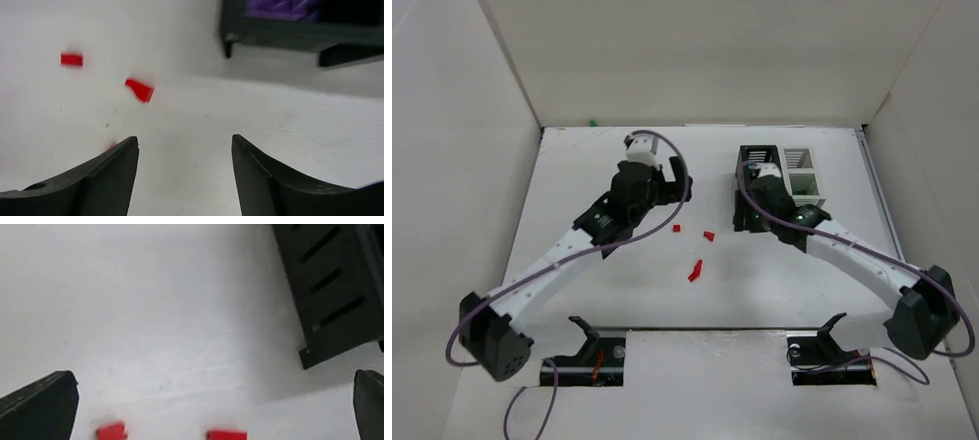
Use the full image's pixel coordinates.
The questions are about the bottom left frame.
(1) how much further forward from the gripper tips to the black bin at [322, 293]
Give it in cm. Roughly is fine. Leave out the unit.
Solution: 20
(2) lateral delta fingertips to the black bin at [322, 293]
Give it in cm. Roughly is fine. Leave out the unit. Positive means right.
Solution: +9
